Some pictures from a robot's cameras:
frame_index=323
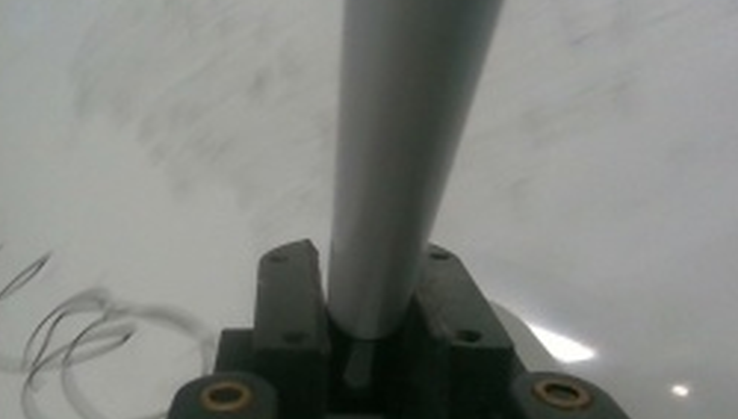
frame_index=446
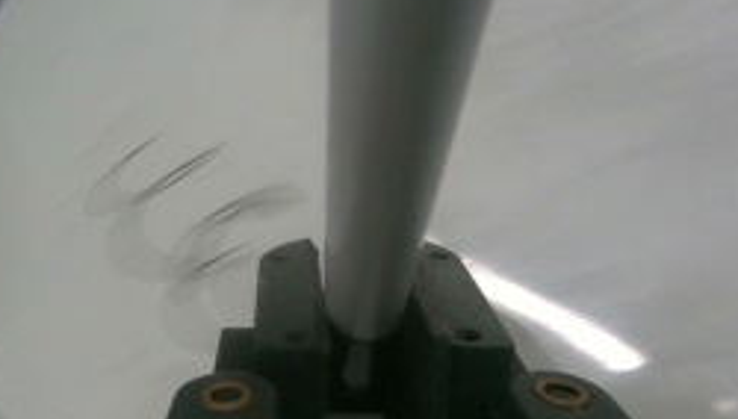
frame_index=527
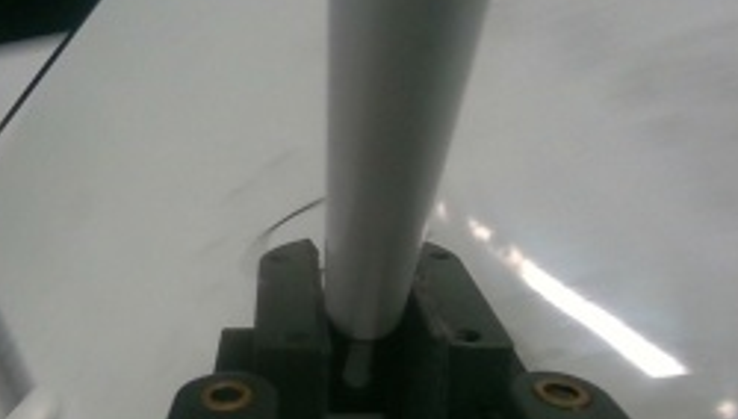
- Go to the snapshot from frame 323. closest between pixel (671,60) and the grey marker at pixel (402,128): The grey marker at pixel (402,128)
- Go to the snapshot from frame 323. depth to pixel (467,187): 12 cm
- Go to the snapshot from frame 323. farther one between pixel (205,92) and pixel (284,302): Pixel (205,92)
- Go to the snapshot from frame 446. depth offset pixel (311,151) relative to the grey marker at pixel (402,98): 9 cm
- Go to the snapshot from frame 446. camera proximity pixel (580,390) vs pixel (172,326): Pixel (580,390)
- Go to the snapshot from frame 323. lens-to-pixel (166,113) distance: 17 cm
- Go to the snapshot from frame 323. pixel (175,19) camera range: 19 cm
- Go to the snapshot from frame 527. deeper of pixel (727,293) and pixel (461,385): Pixel (727,293)
